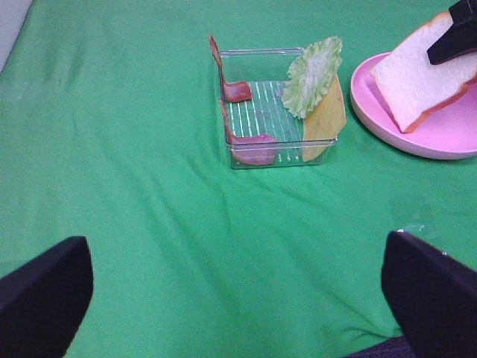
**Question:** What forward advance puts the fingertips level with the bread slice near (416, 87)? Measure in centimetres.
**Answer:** The bread slice near (416, 87): 38.0 cm.

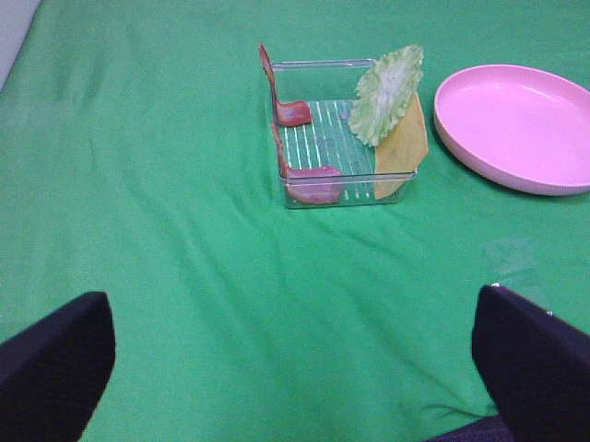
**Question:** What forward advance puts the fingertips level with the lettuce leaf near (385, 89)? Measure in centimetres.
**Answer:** The lettuce leaf near (385, 89): 41.5 cm.

